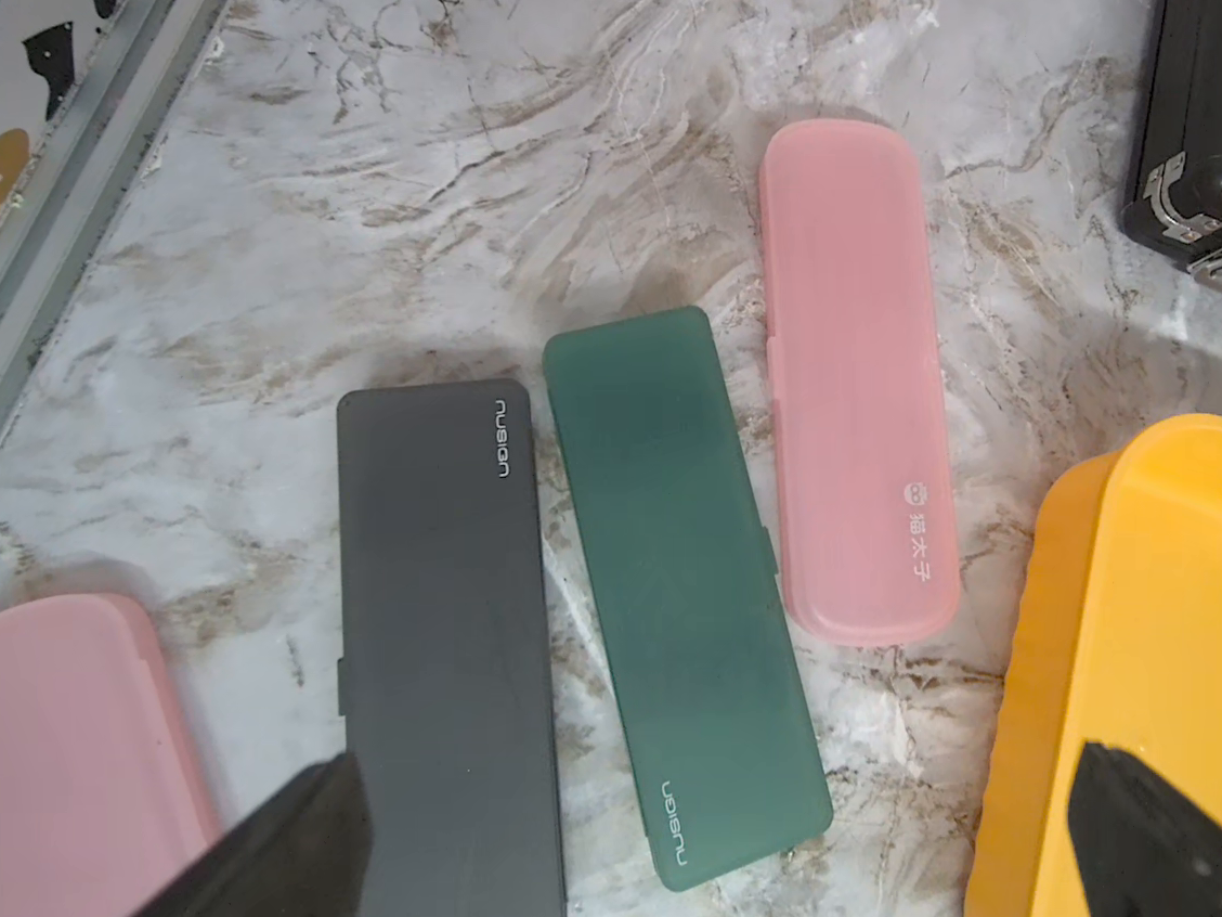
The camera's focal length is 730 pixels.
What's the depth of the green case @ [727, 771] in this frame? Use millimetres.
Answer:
269 mm
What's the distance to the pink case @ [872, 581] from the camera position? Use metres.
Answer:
0.302 m
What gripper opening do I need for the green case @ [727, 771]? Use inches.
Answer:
2.7 in
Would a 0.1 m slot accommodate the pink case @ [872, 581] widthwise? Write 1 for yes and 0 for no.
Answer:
1
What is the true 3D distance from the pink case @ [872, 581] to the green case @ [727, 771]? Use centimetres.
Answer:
8.9 cm
